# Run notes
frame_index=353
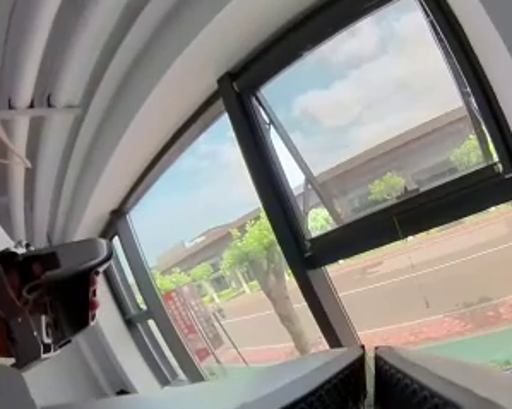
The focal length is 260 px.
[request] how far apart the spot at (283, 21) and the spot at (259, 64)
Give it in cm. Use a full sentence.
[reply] The 3D distance between the spot at (283, 21) and the spot at (259, 64) comes to 20.8 cm.
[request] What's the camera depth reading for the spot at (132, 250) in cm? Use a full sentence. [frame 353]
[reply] The distance from the camera to the spot at (132, 250) comes out to 237.8 cm.
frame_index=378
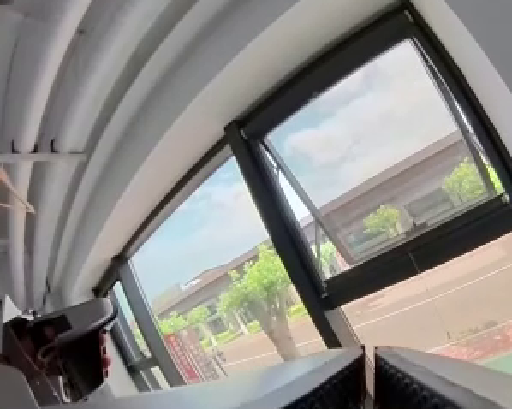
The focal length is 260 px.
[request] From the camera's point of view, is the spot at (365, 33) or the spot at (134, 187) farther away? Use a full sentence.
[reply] Comparing the spot at (365, 33) and the spot at (134, 187), the more distant object is the spot at (134, 187).
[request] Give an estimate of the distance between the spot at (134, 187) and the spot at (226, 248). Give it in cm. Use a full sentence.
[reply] A straight line from the spot at (134, 187) to the spot at (226, 248) would be 59.9 cm long.
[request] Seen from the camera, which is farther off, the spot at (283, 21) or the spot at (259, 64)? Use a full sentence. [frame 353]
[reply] Between the spot at (283, 21) and the spot at (259, 64), the greater distance from the camera belongs to the spot at (259, 64).
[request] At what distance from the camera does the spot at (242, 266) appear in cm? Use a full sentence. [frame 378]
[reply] Seen from the camera, the spot at (242, 266) lies at a depth of 143.5 cm.
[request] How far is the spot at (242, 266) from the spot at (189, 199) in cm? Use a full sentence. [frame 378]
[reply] The distance separating the spot at (242, 266) and the spot at (189, 199) is roughly 54.6 cm.
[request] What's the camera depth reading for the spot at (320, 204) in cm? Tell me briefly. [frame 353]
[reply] The camera depth at the spot at (320, 204) is 106.3 cm.
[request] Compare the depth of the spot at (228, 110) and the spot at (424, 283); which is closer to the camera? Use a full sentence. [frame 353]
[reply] Measured from the camera, the closer of the spot at (228, 110) and the spot at (424, 283) is the spot at (424, 283).
